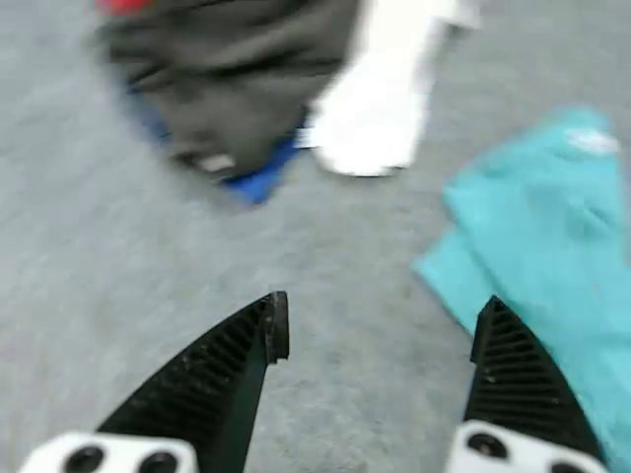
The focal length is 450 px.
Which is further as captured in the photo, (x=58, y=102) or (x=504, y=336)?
(x=58, y=102)

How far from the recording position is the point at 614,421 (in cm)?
30.3

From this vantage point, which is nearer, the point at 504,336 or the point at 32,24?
the point at 504,336

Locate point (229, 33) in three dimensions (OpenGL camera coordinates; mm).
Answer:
(-51, 134, -305)

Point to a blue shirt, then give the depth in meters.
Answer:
[261, 181], 0.300 meters

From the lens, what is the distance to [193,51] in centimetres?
30.2

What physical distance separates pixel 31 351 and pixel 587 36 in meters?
0.449

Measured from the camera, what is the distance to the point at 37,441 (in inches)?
11.23

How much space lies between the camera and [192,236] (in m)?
0.304

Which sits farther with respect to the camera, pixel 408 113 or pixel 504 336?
pixel 408 113

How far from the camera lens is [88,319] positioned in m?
0.295

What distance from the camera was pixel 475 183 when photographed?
31.8 centimetres

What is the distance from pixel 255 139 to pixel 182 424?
231 mm

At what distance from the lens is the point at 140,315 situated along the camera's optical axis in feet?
0.975

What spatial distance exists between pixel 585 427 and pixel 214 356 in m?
0.075

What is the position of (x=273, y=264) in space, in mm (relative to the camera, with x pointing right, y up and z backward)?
(-21, -23, -304)

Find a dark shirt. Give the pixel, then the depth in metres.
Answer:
[228, 80], 0.303 metres

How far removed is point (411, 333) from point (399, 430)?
0.209 feet

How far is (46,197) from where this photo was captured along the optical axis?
30.1cm
